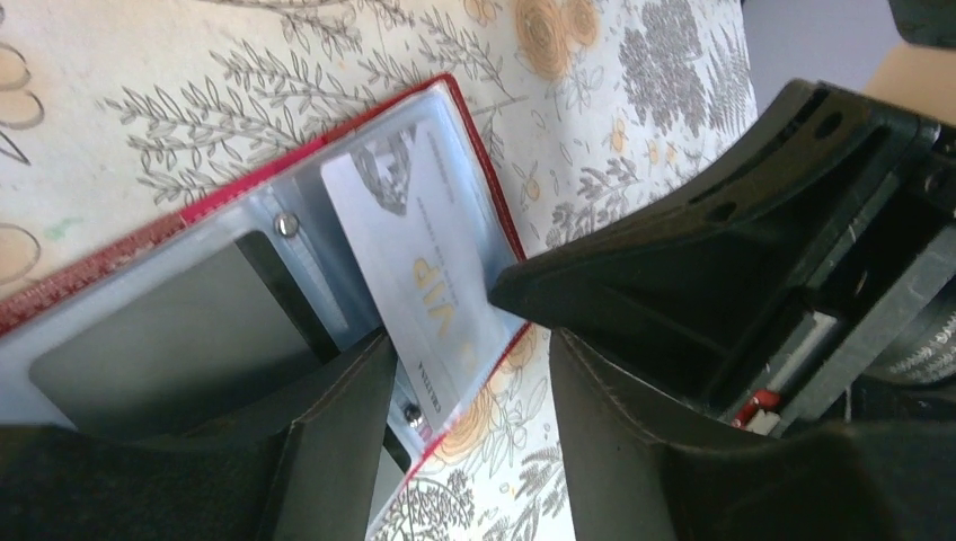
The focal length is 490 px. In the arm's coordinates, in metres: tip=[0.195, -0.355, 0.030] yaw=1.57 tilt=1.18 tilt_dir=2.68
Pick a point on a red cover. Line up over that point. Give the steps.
Red cover: at (104, 262)
Going straight down, the gripper lands at: (442, 335)
Offset right in the picture: about -0.089 m
Offset up in the picture: about 0.017 m
Picture right, in the arm's axes = (cos(yaw), sin(yaw)) = (cos(1.57), sin(1.57)) = (0.001, 1.000)
Picture up, in the arm's axes = (-sin(yaw), cos(yaw)) = (-1.000, 0.001)
Move = offset right * picture right + offset up * picture up = -0.089 * (0.001, 1.000) + 0.017 * (-1.000, 0.001) = (-0.017, -0.089) m
Target = tip + move = (0.195, -0.355) + (-0.017, -0.089) = (0.178, -0.444) m
Length of the move = sqrt((-0.017)^2 + (-0.089)^2) = 0.091 m
Lined up to begin with (within 0.02 m)? 0.091 >= 0.02, so no
